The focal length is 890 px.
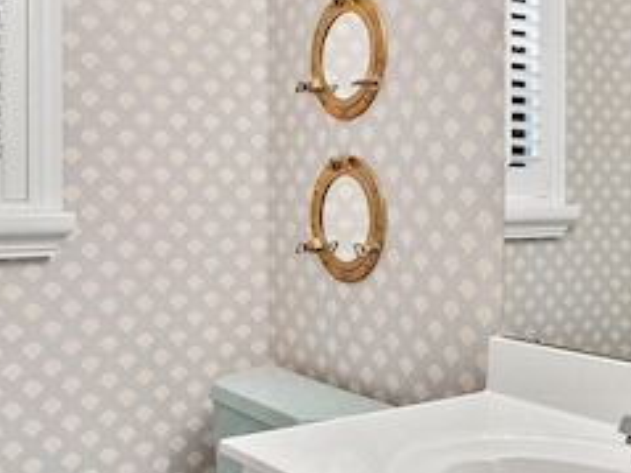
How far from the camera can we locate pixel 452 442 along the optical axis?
1375 mm

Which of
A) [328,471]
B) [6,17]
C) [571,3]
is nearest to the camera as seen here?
[328,471]

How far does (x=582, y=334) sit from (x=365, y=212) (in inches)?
22.6

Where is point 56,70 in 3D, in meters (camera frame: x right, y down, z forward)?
(-0.58, -0.38, 1.96)

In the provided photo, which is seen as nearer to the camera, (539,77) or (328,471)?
(328,471)

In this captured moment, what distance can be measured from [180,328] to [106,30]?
74cm

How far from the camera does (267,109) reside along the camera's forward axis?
226 cm

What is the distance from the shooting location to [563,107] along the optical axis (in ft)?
5.04

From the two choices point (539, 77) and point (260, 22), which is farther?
point (260, 22)

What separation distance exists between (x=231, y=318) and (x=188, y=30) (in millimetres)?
723

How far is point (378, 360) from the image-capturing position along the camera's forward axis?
1916 mm

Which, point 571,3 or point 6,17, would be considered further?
point 6,17

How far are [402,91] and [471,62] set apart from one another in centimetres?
20

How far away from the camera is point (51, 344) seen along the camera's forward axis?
2035mm

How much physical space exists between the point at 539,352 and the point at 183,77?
42.9 inches

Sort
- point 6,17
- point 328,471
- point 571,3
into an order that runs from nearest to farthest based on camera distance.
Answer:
point 328,471, point 571,3, point 6,17

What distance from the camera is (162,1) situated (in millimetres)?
2108

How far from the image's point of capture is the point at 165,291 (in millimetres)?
2162

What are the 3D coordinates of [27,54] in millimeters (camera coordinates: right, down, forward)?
(-640, -406, 1939)

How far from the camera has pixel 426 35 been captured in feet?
5.81

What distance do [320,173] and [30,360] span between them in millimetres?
781

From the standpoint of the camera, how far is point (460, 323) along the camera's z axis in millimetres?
1733

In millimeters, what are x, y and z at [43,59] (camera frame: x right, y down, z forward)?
(-608, -396, 1949)
